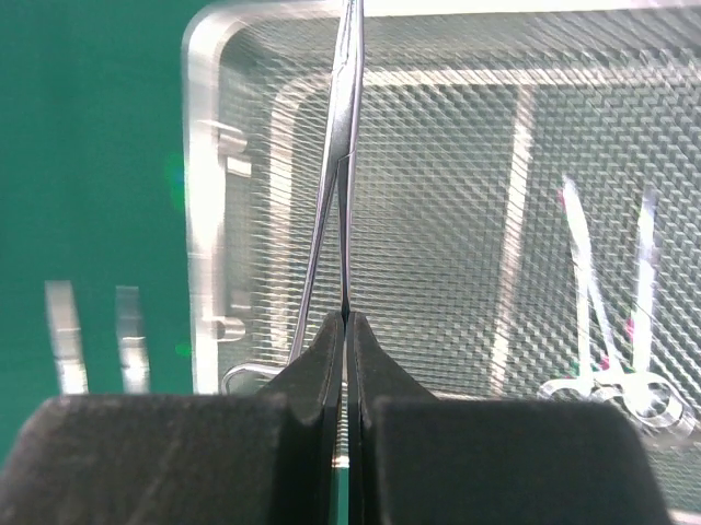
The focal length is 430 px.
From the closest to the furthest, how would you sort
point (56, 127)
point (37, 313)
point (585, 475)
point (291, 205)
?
point (585, 475) → point (291, 205) → point (56, 127) → point (37, 313)

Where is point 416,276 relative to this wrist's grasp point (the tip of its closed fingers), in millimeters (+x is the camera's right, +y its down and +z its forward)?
(45, -13, 138)

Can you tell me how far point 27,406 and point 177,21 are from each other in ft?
1.140

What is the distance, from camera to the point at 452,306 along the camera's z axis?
0.936ft

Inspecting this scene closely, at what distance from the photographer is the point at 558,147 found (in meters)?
0.258

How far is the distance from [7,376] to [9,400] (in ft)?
0.074

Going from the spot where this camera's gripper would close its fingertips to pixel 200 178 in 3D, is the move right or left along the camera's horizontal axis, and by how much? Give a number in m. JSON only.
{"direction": "left", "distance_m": 0.081}

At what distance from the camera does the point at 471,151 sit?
269 mm

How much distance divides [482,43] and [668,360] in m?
0.221

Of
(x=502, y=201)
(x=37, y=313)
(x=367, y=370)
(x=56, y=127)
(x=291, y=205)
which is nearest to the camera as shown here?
(x=367, y=370)

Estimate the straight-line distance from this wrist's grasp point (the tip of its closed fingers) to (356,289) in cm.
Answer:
14.8

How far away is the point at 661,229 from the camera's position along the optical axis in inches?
9.91

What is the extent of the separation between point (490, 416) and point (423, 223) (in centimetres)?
25.5

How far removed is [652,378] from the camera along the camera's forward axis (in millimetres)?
263

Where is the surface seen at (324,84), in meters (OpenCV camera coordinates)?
(-0.017, -0.120, 0.281)

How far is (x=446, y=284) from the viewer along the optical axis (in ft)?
0.932

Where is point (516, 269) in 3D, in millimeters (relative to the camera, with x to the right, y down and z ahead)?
(105, 1, 273)

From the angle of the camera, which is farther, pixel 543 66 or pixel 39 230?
pixel 39 230

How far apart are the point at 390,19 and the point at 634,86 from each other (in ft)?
0.483

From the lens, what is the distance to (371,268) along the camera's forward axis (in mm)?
293

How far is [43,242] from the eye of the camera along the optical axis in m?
0.348

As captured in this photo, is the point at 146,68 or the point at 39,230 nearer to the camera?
the point at 146,68

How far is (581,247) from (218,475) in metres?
0.278

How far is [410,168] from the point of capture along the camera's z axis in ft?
0.915

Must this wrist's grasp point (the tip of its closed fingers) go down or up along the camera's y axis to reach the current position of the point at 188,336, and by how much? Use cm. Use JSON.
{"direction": "down", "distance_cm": 3.4}

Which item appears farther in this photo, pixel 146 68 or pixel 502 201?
pixel 146 68

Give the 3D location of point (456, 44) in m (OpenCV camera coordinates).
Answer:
(0.061, -0.129, 0.246)
